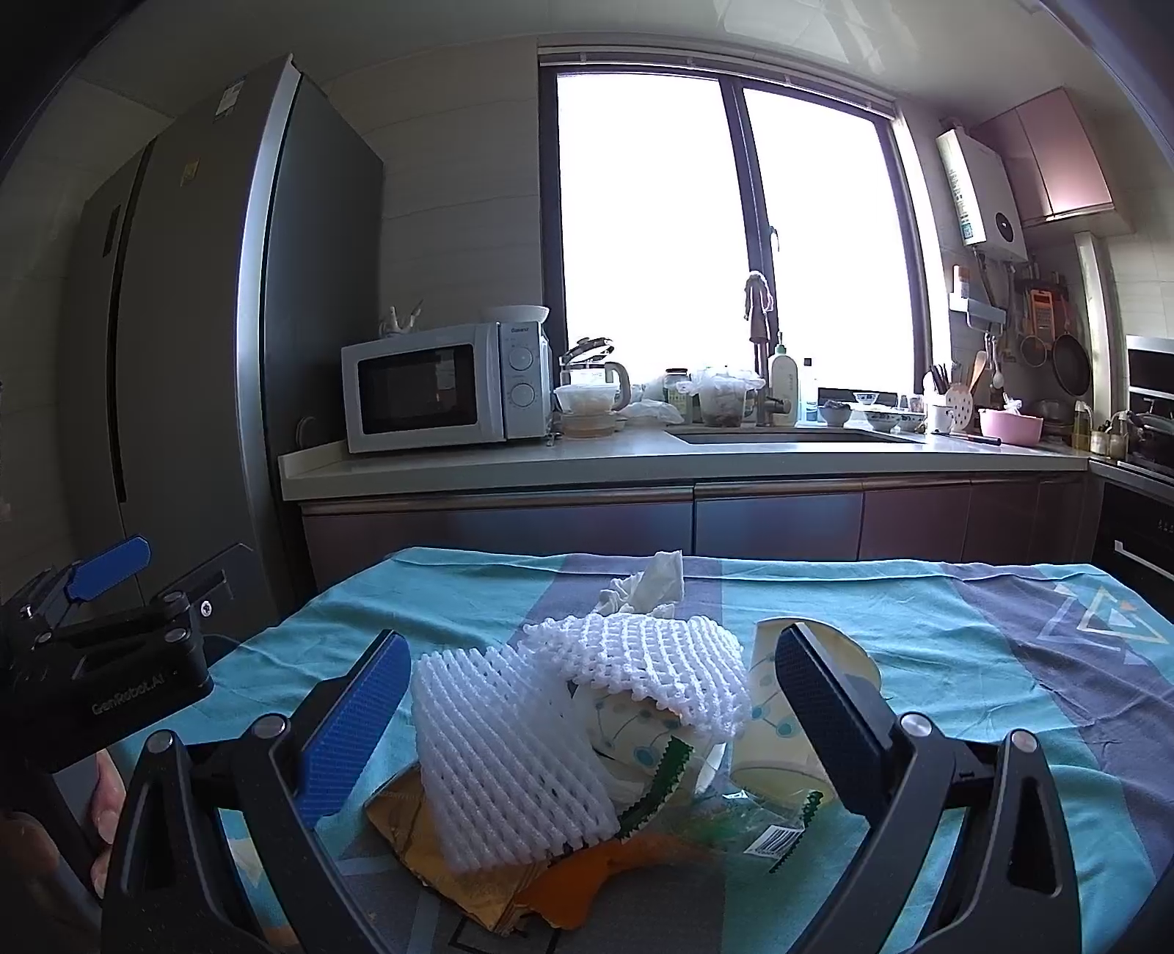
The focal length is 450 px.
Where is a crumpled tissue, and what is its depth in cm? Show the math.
Position in the image: (653, 587)
Opposite edges: (610, 582), (684, 584)
Size in pixels = √((684 − 610)² + (584 − 582)²) = 74 px
True size ≈ 5.5 cm
Depth = focal length × true size / size in pixels = 450 × 5.5 / 74 = 33.4 cm
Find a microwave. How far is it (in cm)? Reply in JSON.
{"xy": [447, 385], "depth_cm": 86.1}
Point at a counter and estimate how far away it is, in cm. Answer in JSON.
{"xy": [660, 455], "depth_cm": 70.5}
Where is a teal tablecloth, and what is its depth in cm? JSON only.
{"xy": [954, 646], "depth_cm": 25.9}
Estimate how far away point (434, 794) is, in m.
0.144
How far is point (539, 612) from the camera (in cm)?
38.9
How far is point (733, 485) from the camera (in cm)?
71.9
